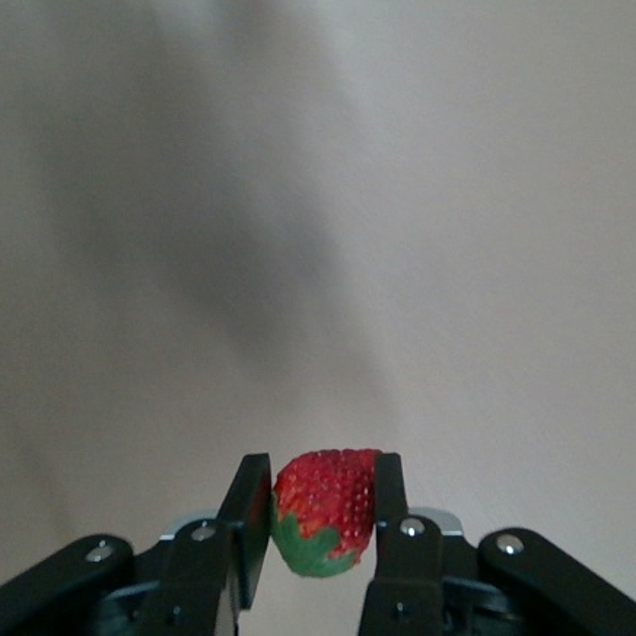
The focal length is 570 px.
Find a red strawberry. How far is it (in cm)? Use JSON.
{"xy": [324, 490], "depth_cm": 14.7}
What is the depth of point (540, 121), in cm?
28.2
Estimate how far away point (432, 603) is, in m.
0.090
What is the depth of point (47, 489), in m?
0.242
